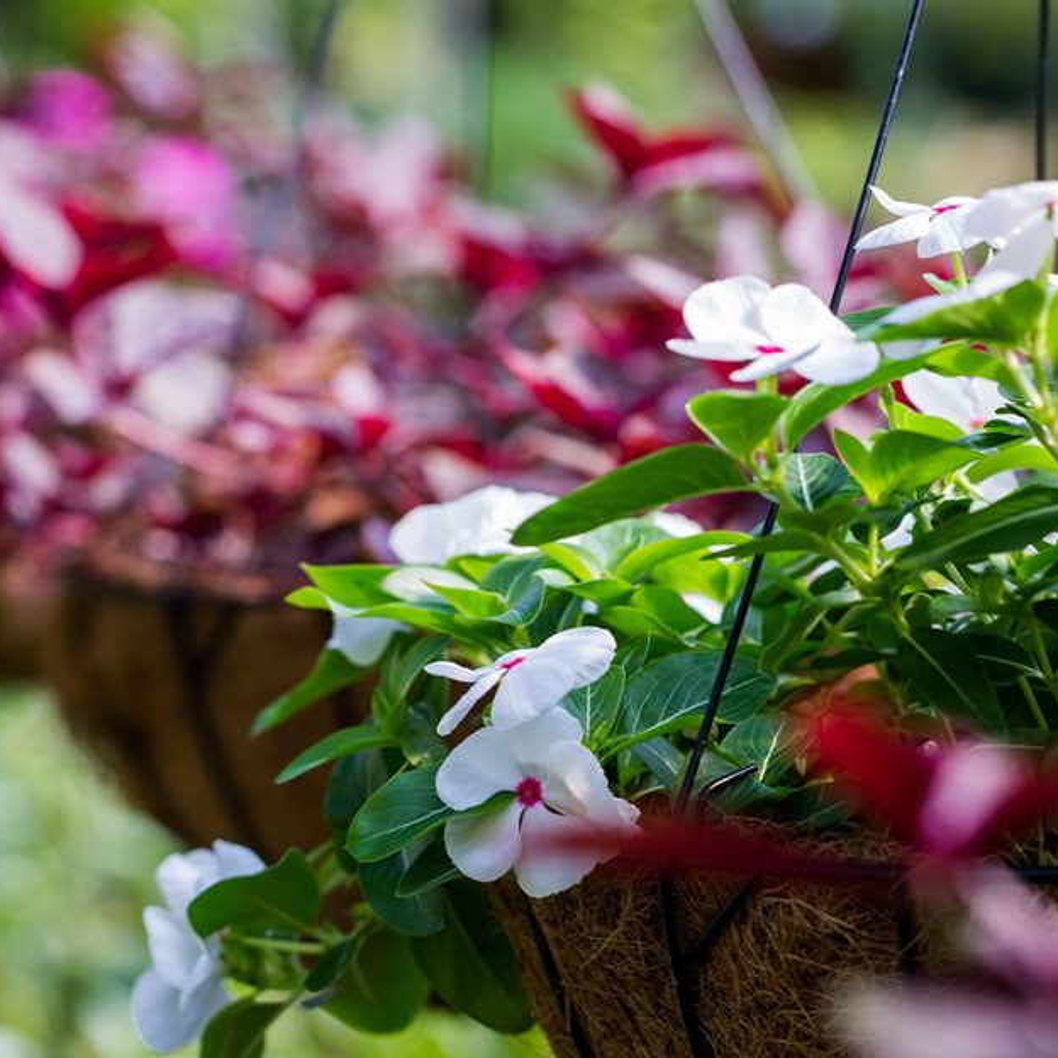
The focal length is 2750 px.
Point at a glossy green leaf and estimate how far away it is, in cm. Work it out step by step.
Position in the image: (634, 492)
Edge pixels: (514, 533), (735, 460)
Apparent size = √((735 − 514)² + (533 − 460)²) = 233 px
Real size ≈ 4.3 cm
Distance from the camera = focal length × real size / apparent size = 2750 × 4.3 / 233 = 50.8 cm
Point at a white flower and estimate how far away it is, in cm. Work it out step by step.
Position in the image: (182, 950)
Edge pixels: (161, 1053), (216, 843)
Apparent size = √((216 − 161)² + (1053 − 843)²) = 217 px
Real size ≈ 4.7 cm
Distance from the camera = focal length × real size / apparent size = 2750 × 4.7 / 217 = 59.6 cm
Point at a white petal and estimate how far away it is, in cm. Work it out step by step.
Position in the image: (553, 673)
Edge pixels: (492, 716), (611, 633)
Apparent size = √((611 − 492)² + (716 − 633)²) = 145 px
Real size ≈ 2.7 cm
Distance from the camera = focal length × real size / apparent size = 2750 × 2.7 / 145 = 51.2 cm
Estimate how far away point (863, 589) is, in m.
0.533
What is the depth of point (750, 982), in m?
0.509
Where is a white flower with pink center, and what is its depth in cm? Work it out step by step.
Position in the image: (772, 333)
Edge pixels: (684, 312), (877, 358)
Apparent size = √((877 − 684)² + (358 − 312)²) = 198 px
Real size ≈ 3.6 cm
Distance from the camera = focal length × real size / apparent size = 2750 × 3.6 / 198 = 50.0 cm
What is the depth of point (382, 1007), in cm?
61.6
